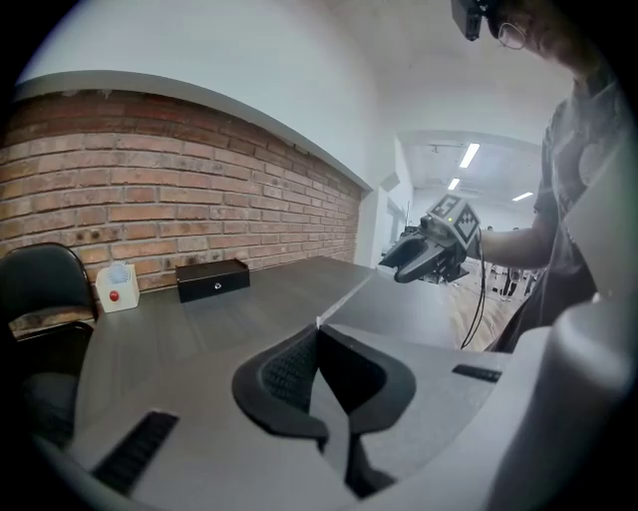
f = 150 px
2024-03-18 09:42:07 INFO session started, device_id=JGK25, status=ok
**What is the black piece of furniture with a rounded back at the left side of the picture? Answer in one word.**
Chair

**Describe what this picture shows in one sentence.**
A fisheye view over a gripper's black jaws shows a dark table with a black box and a small white object with a red button on it, a brick wall behind, and a person on the right holding another gripper device.

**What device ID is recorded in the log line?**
The device ID is JGK25.

**Depth of the point at (x=187, y=292) from the viewer, in cm? A rough figure will do. Answer in JSON.**
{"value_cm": 37}

**Estimate the distance from the camera to the point at (x=319, y=327). Report lengths in cm. A rough figure will do. Answer in JSON.**
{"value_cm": 10}

**What's the camera's distance to the point at (x=369, y=330), in cm? A rough figure will do. Answer in JSON.**
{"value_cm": 35}

**Check the photo: how much farther is the point at (x=436, y=137) than the black box seen at (x=212, y=279), in cm? A rough figure will do. Answer in JSON.**
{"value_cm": 76}

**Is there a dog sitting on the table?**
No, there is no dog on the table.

